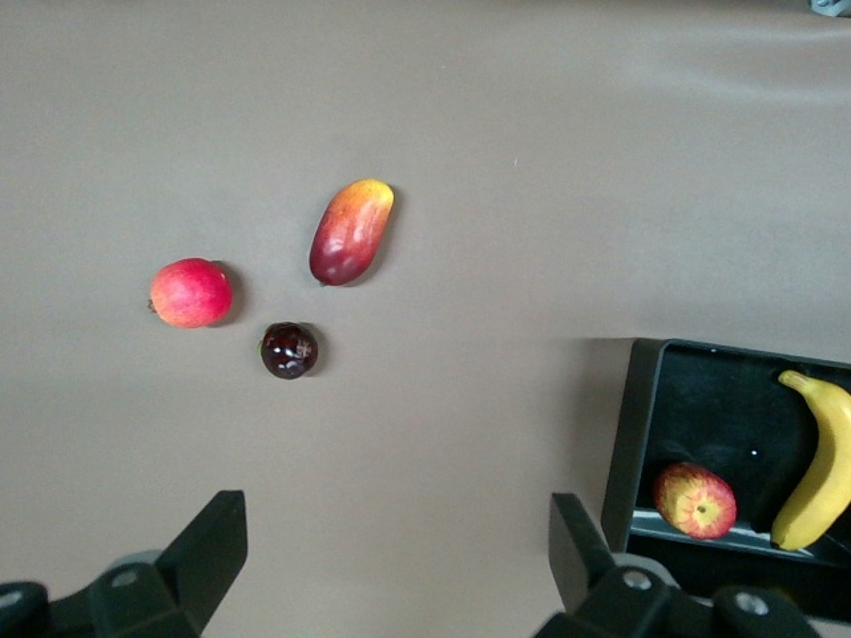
**Along the approach axis only, how far from the fingertips to the apple at [693, 497]? [mm] A rough figure will do.**
330 mm.

**Shift the hand to face the pinkish-red round fruit at [190, 289]: how much over and up or down? [mm] A rough figure will do.**
Left 235 mm, up 67 mm.

**Estimate how much forward motion is left before the fingertips come level with the pinkish-red round fruit at [190, 289]. [mm] A rough figure will do.**
368 mm.

